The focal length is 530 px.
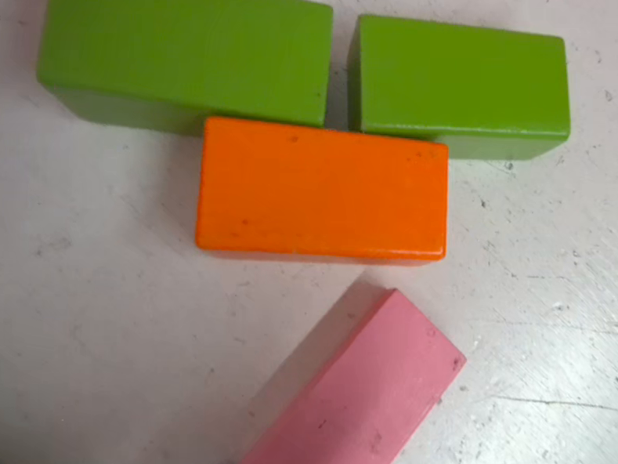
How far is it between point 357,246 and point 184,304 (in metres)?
0.052

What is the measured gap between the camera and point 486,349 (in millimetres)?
157

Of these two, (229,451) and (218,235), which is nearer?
(218,235)

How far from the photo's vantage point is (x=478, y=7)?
167mm

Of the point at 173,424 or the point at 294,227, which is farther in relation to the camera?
the point at 173,424

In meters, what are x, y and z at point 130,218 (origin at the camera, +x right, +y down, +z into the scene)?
(-0.044, -0.004, 0.157)

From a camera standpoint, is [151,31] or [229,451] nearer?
[151,31]

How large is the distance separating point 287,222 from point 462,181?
0.063 meters

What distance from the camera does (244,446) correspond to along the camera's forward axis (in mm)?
153

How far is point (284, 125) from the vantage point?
0.435ft

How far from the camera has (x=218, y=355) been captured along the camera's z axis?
6.10 inches

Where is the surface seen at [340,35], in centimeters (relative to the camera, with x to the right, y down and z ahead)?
(1.1, -5.6, 16.4)

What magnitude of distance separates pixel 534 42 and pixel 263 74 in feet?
0.242

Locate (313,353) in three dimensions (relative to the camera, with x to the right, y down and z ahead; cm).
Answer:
(0.3, 3.2, 15.6)

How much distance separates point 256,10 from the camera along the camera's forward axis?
134 mm

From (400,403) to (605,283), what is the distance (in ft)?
0.266

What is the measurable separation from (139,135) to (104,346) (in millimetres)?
52

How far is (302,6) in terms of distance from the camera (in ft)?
0.439

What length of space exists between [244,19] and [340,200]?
0.046 m

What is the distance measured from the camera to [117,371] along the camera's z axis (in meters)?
0.153

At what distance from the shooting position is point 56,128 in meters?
0.159
